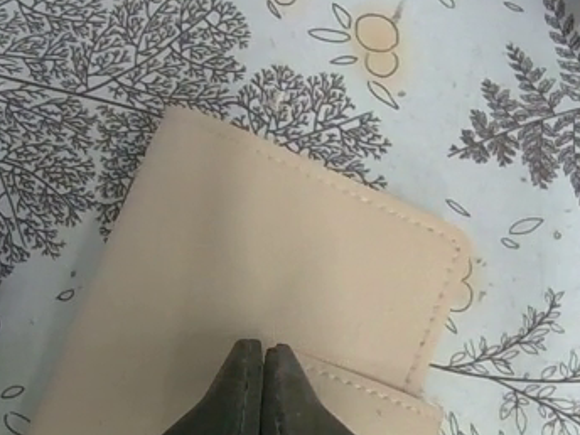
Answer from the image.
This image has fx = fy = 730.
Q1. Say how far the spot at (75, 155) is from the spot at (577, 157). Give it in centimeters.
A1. 12.4

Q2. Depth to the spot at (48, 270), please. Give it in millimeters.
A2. 163

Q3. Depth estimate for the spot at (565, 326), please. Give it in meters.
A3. 0.181

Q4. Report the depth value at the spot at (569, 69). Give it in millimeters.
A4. 191

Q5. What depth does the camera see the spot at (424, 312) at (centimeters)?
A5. 17.2

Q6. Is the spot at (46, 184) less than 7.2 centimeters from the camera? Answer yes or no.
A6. No.

